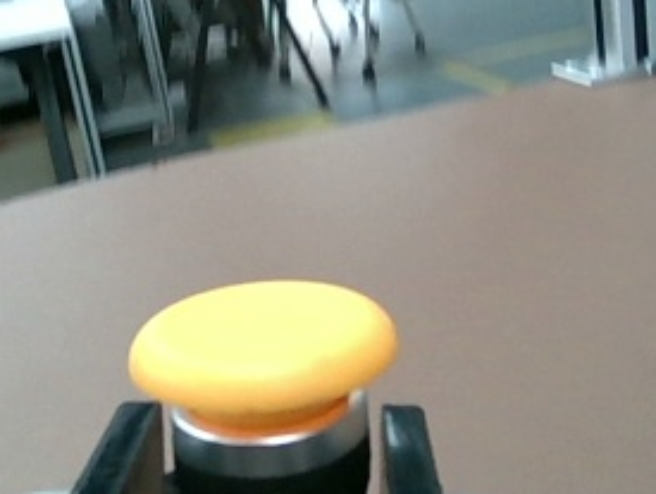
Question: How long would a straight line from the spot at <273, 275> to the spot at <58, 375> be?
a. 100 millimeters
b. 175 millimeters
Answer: a

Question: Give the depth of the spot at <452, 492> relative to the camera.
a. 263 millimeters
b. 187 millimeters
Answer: a

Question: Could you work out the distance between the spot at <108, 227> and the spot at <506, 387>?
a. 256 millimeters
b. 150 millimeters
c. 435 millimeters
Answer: a

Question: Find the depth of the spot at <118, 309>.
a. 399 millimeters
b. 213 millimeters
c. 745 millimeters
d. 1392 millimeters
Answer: a

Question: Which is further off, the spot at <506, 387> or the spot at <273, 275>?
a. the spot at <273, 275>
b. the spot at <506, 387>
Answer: a

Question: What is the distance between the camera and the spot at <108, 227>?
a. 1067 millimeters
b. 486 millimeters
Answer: b

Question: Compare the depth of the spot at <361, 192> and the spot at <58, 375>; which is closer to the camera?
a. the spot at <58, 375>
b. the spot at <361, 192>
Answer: a

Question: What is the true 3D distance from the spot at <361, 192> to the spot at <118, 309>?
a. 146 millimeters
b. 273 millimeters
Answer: a

